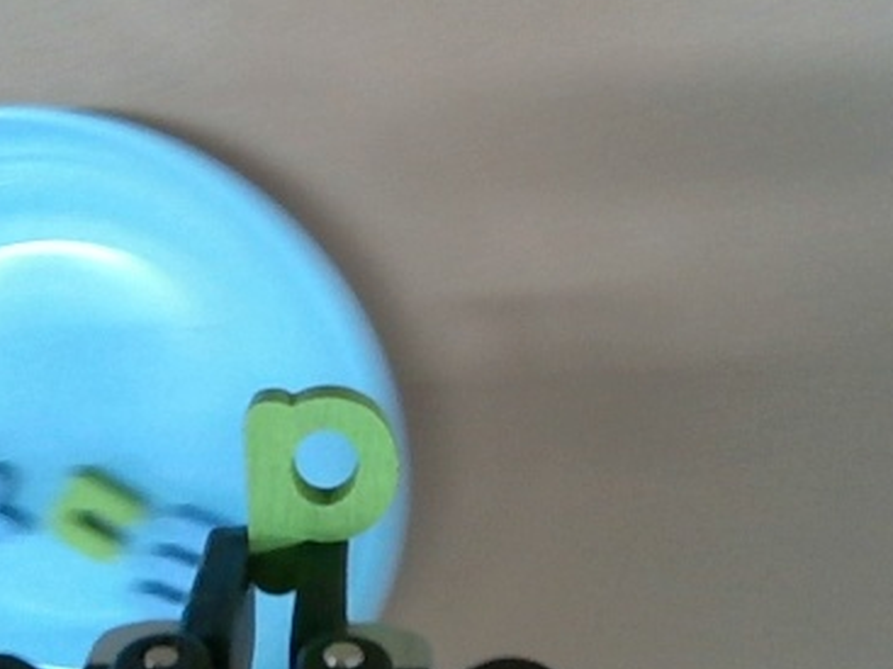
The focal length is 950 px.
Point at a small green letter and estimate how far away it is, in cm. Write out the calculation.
Pixel: (290, 509)
Edges: (319, 390), (325, 541)
Apparent span = sqrt((325 - 319)^2 + (541 - 390)^2) = 151 px
True span: about 2.4 cm
Distance from the camera = focal length * true span / apparent span = 950 * 2.4 / 151 = 15.1 cm
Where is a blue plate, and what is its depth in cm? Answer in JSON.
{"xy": [10, 319], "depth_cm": 27.2}
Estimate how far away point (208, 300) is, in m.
0.27
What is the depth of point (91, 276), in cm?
26.7
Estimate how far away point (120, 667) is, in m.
0.12
